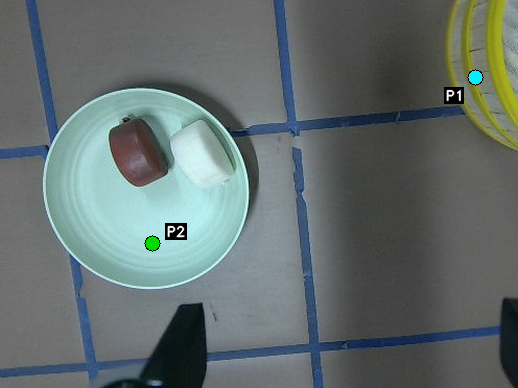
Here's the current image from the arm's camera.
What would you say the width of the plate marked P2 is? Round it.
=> about 0.20 meters
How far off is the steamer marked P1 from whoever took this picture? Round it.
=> about 0.40 meters
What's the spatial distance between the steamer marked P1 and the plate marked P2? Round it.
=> about 0.35 meters
